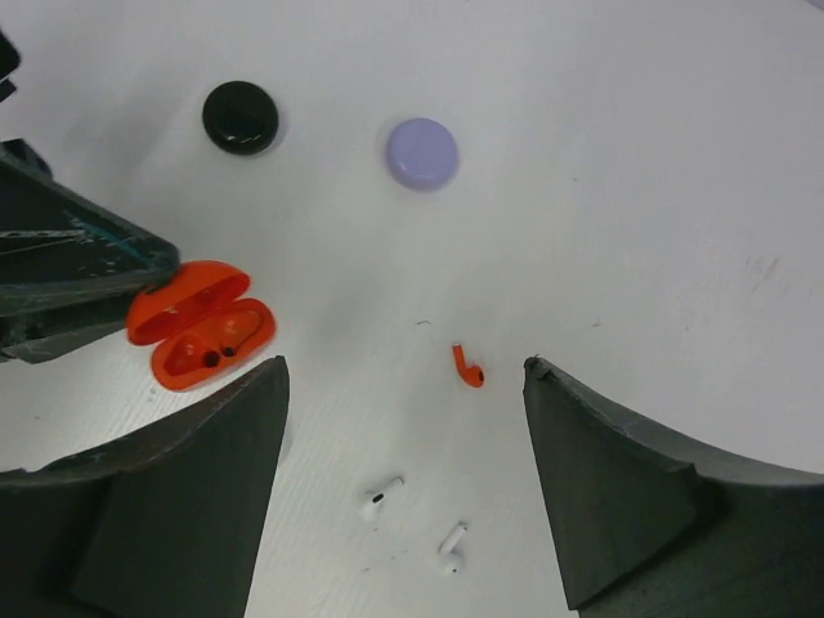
If you start at the red charging case seen at (210,328) and move toward the lilac disc in the picture, do you go down or up?
=> Up.
Which way along the image's horizontal axis does the lilac disc need to go to meet the red charging case seen at (210,328)? Reply with left or right.
=> Left.
Is the lilac disc supposed to come closer to the camera or go farther from the camera to get to the red charging case seen at (210,328)?
=> Closer.
Can you tell me if the red charging case seen at (210,328) is narrow enough for a gripper that opens to 60 millimeters? True or false?
=> True.
Is the gripper opening of 64 millimeters too narrow to fit around the lilac disc? True or false?
=> False.
